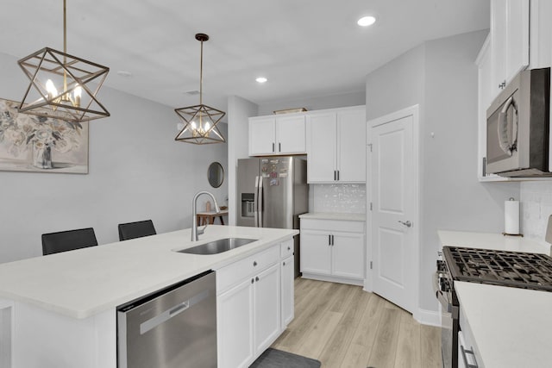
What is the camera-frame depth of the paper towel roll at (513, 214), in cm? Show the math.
Edges: (512, 197), (512, 235)
Real span parallel to the image plane ≈ 29.4 cm
Span in pixels = 235 - 197 = 38 px
Focal length ≈ 300 px
Depth = focal length · real span / span in pixels = 300 · 29.4 / 38 = 232.1 cm
